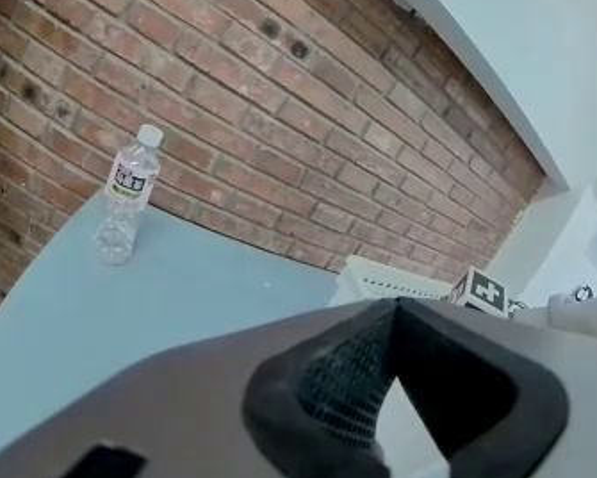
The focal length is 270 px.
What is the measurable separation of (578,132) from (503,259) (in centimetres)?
61.2

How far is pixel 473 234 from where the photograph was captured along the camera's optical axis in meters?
0.866

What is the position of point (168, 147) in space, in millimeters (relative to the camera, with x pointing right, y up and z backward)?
(-277, 174, -550)

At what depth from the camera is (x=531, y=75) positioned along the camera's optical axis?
42.2 cm

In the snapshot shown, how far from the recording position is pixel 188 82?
488 millimetres

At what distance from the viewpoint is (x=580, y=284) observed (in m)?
1.617

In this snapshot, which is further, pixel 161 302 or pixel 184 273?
pixel 184 273

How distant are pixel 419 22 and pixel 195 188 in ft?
2.124

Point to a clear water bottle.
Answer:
(127,191)

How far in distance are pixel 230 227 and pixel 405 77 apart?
55.4 centimetres

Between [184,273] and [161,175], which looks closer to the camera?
[184,273]

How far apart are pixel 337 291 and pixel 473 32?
0.562 m

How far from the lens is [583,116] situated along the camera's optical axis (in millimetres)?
515

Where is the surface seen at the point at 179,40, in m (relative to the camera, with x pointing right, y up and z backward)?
(-0.257, 0.354, -0.441)

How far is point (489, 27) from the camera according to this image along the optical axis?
1.157ft

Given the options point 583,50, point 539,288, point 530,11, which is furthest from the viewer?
point 539,288

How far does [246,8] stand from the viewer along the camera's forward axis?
42.1 centimetres

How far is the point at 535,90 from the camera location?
0.445 meters
